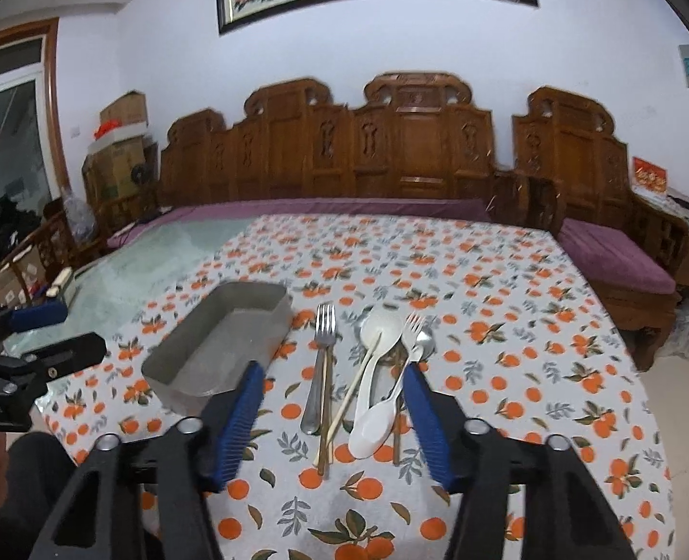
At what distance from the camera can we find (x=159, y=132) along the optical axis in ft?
5.598

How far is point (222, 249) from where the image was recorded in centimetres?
69.0

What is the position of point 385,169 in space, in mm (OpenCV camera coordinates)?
(196, -530, 1343)

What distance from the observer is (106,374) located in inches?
12.75

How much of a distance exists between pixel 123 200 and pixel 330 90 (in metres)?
1.453

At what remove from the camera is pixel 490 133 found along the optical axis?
44.89 inches

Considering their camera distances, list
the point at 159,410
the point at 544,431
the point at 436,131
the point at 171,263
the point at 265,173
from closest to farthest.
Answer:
the point at 544,431 → the point at 159,410 → the point at 171,263 → the point at 436,131 → the point at 265,173

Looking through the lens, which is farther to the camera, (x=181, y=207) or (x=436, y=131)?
(x=181, y=207)

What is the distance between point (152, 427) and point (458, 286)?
48.7 centimetres

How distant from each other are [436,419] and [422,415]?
1.2 centimetres

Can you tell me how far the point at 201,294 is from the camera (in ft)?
1.661

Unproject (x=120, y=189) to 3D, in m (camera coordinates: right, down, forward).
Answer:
(-1.514, -0.643, 1.524)

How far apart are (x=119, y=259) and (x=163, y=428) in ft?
2.479

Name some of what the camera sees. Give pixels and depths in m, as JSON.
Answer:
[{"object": "white spoon", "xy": [375, 429], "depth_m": 0.242}, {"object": "small fork", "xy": [410, 351], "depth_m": 0.334}, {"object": "metal fork", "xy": [321, 355], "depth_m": 0.353}]

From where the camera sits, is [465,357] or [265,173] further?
[265,173]

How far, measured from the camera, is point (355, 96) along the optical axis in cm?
130.3

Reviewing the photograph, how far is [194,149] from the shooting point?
163.1 cm

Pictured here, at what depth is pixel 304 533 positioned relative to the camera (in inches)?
6.67
